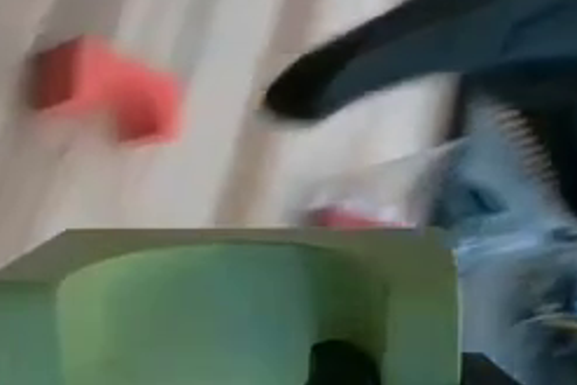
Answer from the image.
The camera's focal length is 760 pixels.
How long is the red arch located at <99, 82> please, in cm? approximately 7.2 cm
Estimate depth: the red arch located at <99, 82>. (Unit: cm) approximately 33.8 cm
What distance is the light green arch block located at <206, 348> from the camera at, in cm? approximately 12.5 cm
